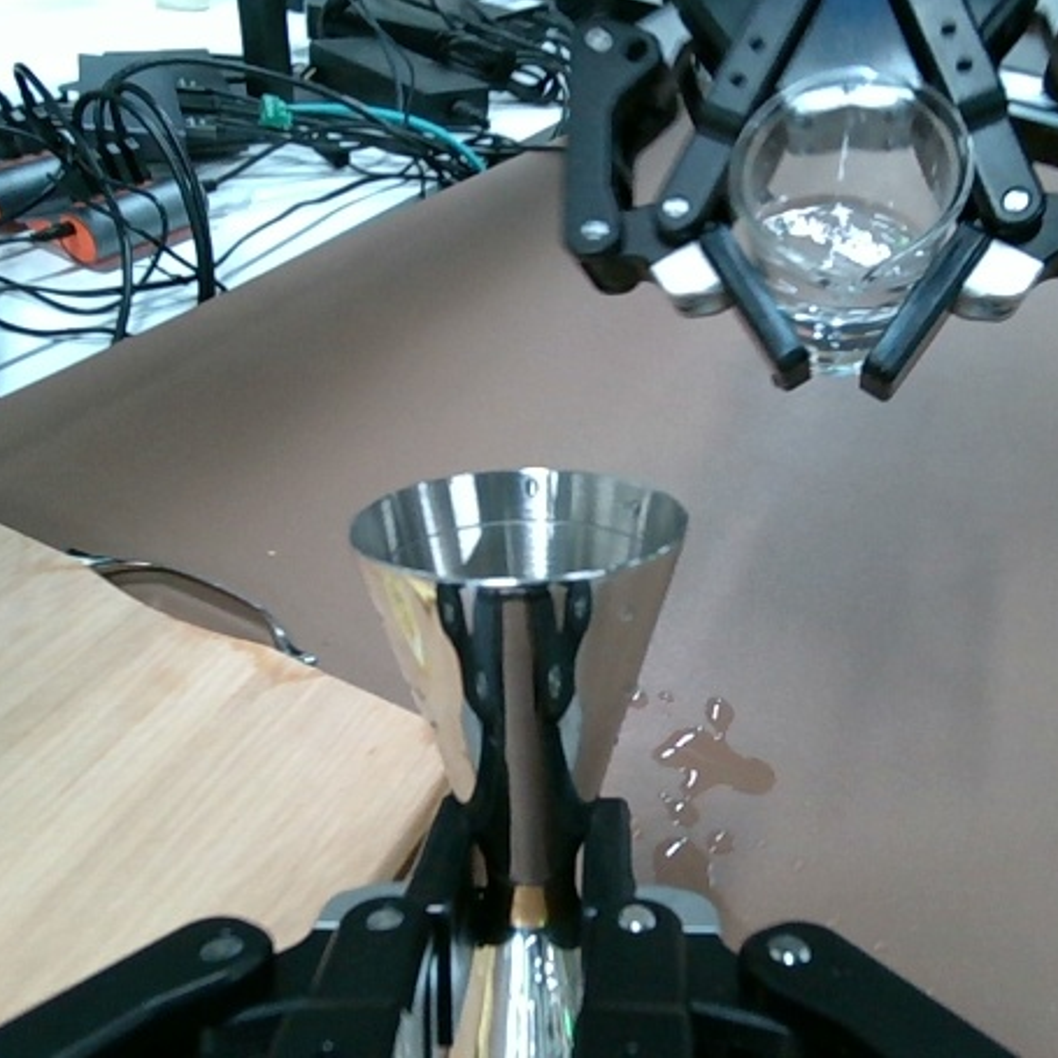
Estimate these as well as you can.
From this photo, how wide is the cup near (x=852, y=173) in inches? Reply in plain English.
About 2.1in, judging by the image.
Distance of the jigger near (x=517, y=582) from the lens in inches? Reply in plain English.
I'd say 4.1in.
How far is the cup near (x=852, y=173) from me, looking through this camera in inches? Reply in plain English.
I'd estimate 8.3in.
